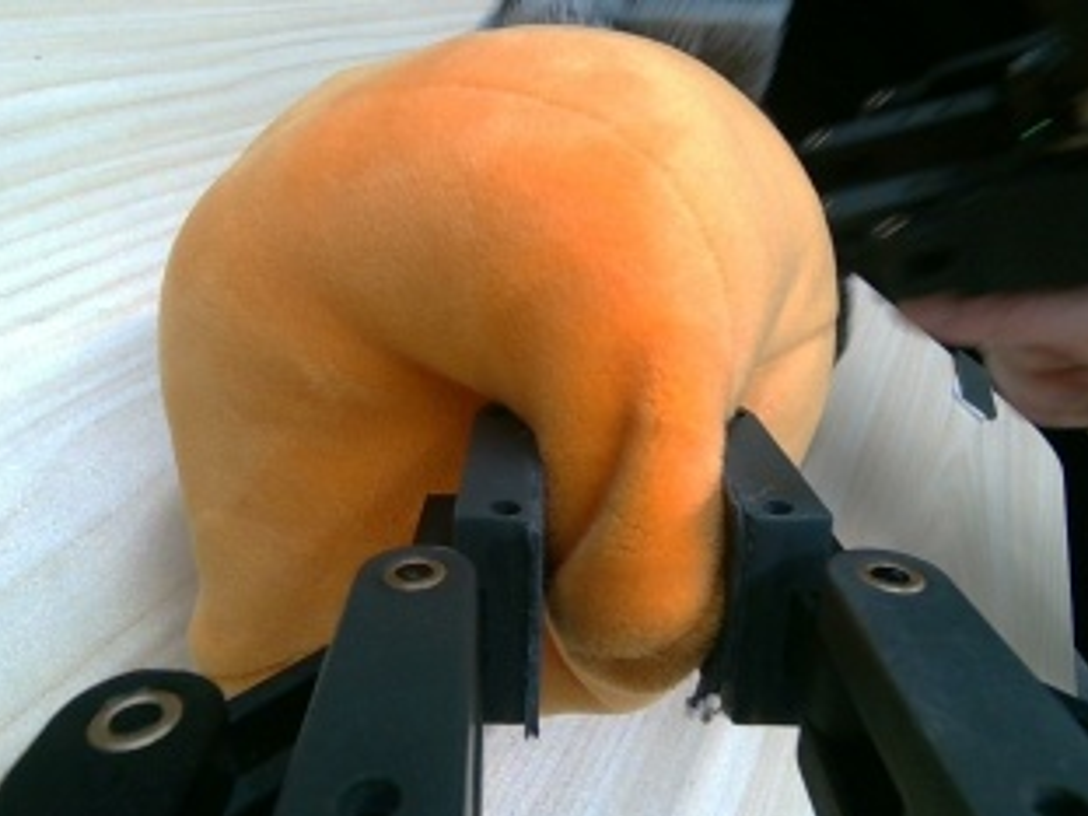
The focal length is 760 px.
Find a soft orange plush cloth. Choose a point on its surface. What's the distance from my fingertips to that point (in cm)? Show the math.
Where the fingertips would meet: at (610, 470), depth ≈ 11.4 cm
Soft orange plush cloth: at (512, 229), depth ≈ 7.8 cm
Forward = object depth - fingertip depth = 7.8 - 11.4 = -3.6 cm
Right of the fingertips ≈ -1.3 cm
Down from the fingertips ≈ -2.7 cm
Straight-line distance = √(forward² + right² + down²) = √((-3.6)² + (-1.3)² + (-2.7)²) = 4.7 cm
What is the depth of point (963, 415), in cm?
37.3
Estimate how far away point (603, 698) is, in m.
0.09
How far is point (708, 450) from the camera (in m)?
0.08
